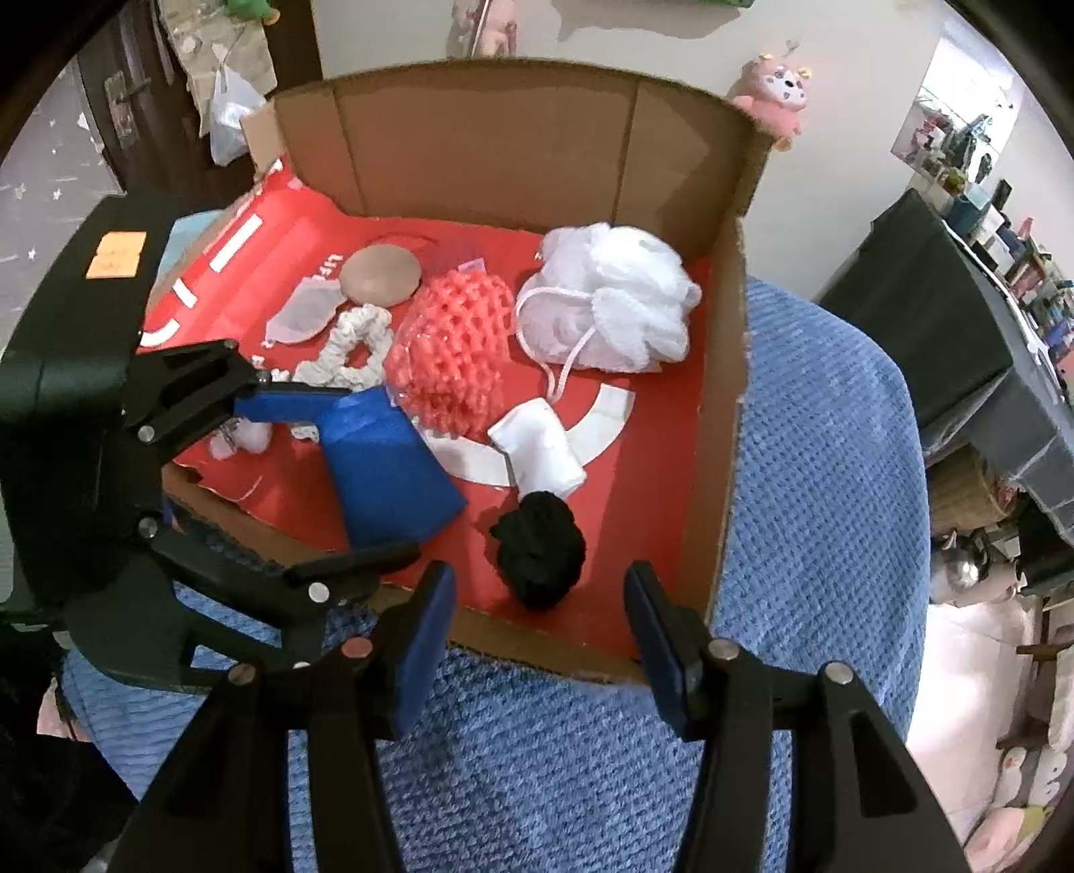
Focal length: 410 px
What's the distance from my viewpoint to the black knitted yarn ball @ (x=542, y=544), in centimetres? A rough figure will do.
15 cm, roughly.

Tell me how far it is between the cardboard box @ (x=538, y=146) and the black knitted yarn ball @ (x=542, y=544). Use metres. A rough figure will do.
Around 0.24 m.

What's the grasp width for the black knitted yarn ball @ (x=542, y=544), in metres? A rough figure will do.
Just about 0.04 m.

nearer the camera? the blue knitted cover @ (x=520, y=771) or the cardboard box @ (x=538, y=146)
It's the blue knitted cover.

